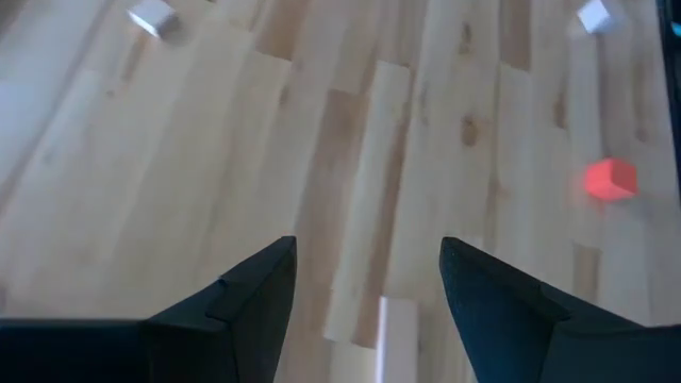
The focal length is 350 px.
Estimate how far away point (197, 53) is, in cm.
33.4
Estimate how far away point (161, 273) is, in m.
0.27
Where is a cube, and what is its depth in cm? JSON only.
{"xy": [162, 15], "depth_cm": 32.4}
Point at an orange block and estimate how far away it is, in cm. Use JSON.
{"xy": [611, 184], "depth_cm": 33.9}
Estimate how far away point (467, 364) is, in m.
0.29
